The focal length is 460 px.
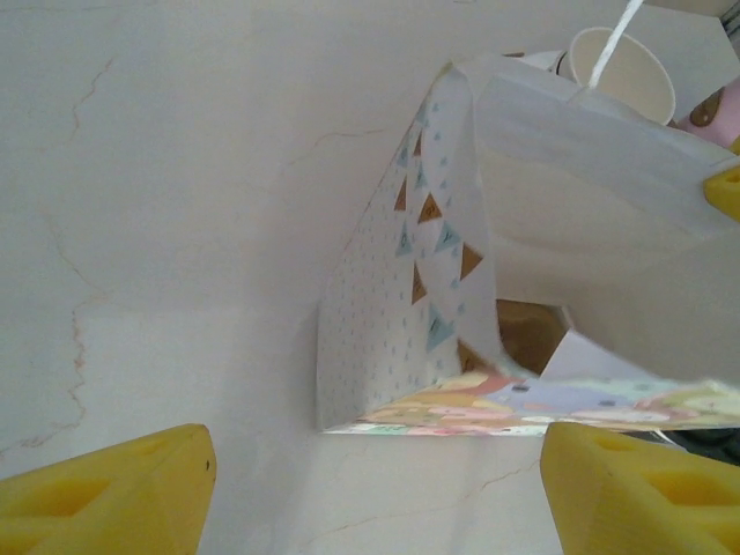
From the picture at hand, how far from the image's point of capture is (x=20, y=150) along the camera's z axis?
1.222ft

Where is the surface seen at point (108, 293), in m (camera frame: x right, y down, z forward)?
(-0.205, 0.013, 0.353)

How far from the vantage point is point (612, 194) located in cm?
22.6

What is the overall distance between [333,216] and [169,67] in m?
0.218

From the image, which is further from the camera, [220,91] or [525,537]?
[220,91]

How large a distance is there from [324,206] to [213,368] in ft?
0.579

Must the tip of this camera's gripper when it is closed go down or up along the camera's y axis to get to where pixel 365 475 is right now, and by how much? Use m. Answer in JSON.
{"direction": "down", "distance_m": 0.122}

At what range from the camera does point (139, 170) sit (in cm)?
39.4

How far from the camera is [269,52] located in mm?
477

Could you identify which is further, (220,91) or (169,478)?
(220,91)

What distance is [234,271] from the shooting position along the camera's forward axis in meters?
0.386

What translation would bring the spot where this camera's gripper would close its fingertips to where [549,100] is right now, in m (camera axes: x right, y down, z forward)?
(0.068, -0.104, 0.083)

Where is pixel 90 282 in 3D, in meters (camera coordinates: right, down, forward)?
(-0.219, 0.004, 0.352)

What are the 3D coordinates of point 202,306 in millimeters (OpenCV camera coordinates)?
(-136, 24, 369)

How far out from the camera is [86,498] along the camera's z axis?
0.073 meters

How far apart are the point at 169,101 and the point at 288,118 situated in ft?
0.366

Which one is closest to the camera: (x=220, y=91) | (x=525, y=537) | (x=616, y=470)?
(x=616, y=470)

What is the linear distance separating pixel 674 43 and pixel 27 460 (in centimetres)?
94.0

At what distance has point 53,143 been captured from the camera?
0.382 meters

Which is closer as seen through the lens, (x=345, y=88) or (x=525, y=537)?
(x=525, y=537)

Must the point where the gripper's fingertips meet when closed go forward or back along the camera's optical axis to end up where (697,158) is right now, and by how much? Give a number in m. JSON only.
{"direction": "forward", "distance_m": 0.105}

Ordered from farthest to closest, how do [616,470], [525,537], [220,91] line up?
1. [220,91]
2. [525,537]
3. [616,470]

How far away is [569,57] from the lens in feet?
0.997

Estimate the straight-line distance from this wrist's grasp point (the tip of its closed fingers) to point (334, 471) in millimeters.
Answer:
286

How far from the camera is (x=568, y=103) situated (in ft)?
0.585

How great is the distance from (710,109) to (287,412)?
552mm

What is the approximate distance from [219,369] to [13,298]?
0.159 meters
